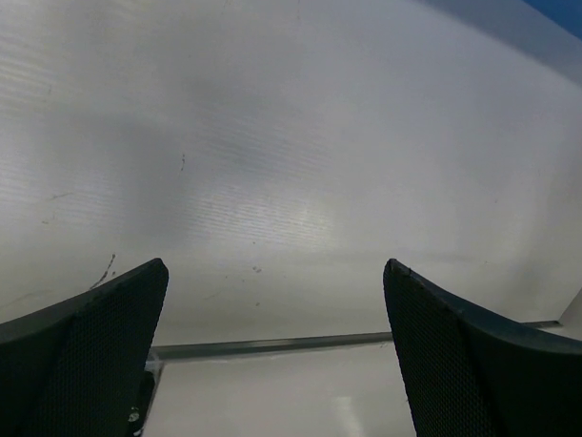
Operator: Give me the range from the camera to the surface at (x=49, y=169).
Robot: 21.9 cm
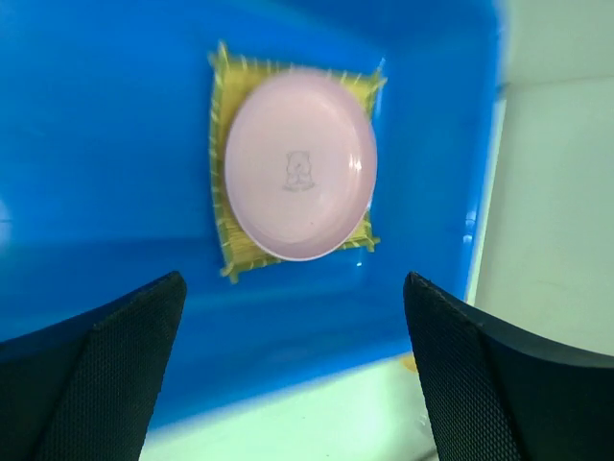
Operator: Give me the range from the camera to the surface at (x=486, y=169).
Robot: 41.0 cm
